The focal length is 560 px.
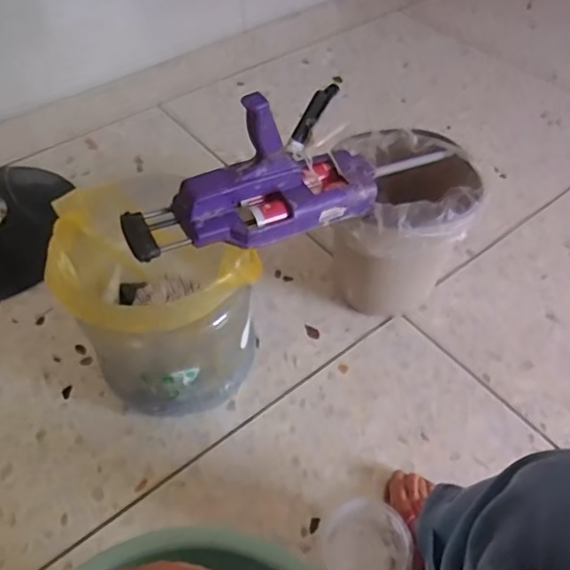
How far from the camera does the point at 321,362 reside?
0.942 m

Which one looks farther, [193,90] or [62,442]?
[193,90]

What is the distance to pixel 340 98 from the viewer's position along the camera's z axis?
1507mm

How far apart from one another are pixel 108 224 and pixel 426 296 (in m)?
0.555

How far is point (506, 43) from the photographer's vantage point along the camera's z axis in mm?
1728

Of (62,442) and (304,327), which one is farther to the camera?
(304,327)

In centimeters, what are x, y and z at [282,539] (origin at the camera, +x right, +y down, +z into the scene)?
(-0.3, 34.5, 75.3)

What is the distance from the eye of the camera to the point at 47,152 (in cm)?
132.8

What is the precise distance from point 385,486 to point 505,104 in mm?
1134

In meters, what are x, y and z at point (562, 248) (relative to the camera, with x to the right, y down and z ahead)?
(0.561, -0.074, 1.123)

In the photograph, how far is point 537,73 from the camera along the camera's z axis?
5.162 feet

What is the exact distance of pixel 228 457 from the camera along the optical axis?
82.4 centimetres

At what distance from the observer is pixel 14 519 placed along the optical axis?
0.767m

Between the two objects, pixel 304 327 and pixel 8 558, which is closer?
pixel 8 558

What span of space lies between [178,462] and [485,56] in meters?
1.494

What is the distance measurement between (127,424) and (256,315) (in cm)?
28.9

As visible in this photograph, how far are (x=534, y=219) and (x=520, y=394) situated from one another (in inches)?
17.04

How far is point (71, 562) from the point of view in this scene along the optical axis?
73.9 cm

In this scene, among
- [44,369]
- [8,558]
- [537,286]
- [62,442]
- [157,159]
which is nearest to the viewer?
[8,558]

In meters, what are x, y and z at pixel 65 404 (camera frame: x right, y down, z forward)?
(-0.353, 0.192, 0.890)

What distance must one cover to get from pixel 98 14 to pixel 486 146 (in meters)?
1.175

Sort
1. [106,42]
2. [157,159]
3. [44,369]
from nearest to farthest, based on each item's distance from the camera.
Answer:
[44,369] → [157,159] → [106,42]

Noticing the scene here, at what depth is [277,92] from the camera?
5.187ft
